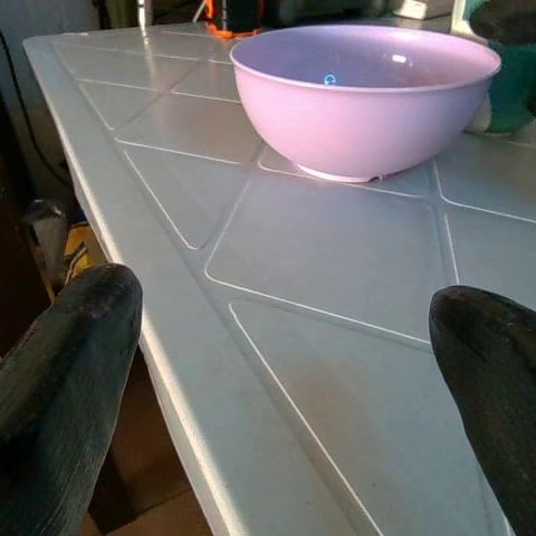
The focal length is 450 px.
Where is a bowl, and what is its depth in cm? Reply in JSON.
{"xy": [359, 103], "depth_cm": 20.4}
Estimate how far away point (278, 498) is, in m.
0.122
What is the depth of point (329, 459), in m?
0.130
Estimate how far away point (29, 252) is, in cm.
39.0
